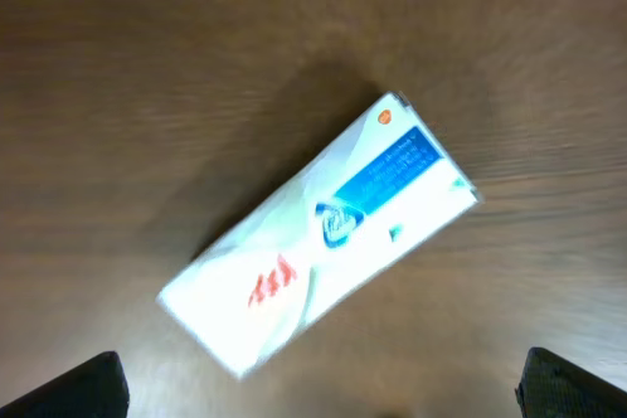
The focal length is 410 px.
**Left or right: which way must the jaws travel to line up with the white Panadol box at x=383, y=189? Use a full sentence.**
The white Panadol box at x=383, y=189 lies to the gripper's right.

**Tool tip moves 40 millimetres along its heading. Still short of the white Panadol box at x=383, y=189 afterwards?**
Yes.

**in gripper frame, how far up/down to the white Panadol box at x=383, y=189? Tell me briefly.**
It's 22 millimetres up in the gripper's frame.

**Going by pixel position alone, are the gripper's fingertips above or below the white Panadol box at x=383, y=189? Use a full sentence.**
The gripper's fingertips appear below the white Panadol box at x=383, y=189 in the picture.

